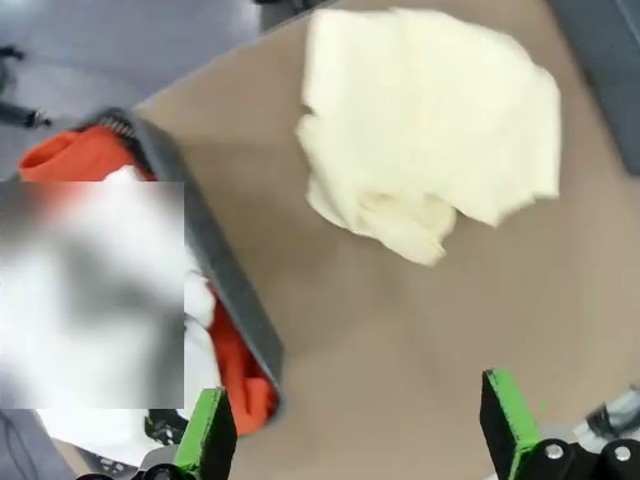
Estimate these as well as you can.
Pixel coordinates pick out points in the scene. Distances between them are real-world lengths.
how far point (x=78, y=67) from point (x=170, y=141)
Around 45.7 inches
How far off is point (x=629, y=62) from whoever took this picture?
Around 14.1 inches
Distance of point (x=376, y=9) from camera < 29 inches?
Yes
